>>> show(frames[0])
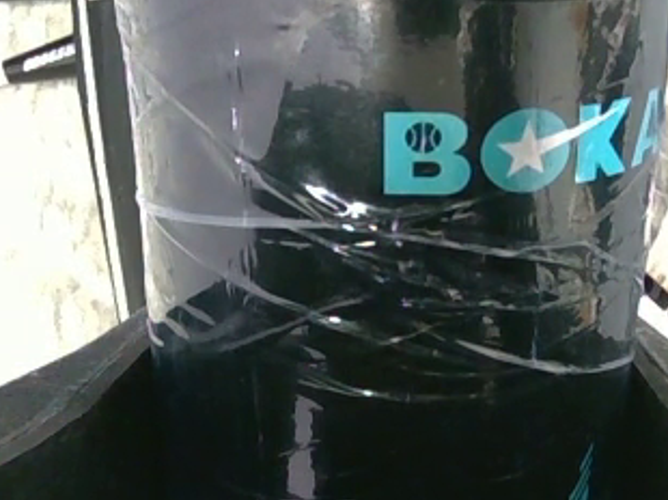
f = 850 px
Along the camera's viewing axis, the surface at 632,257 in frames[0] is 0.090 meters out.
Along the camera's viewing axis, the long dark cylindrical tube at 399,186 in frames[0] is 0.075 meters out.
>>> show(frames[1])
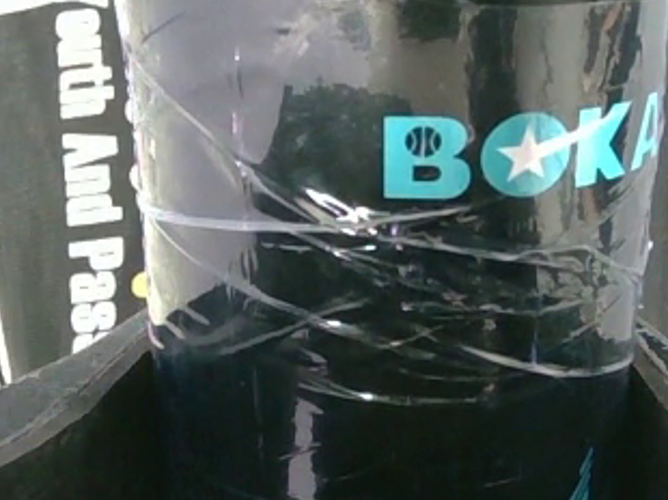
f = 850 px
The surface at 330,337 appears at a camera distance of 0.083 meters.
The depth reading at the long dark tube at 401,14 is 0.071 meters.
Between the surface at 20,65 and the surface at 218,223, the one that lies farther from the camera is the surface at 20,65.
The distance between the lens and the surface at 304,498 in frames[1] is 0.090 meters.
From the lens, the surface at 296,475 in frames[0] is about 0.089 meters away.
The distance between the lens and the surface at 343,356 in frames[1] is 0.083 meters.
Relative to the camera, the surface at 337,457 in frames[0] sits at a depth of 0.087 meters.
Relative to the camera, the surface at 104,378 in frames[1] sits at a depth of 0.104 meters.
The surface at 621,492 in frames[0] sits 0.113 meters from the camera.
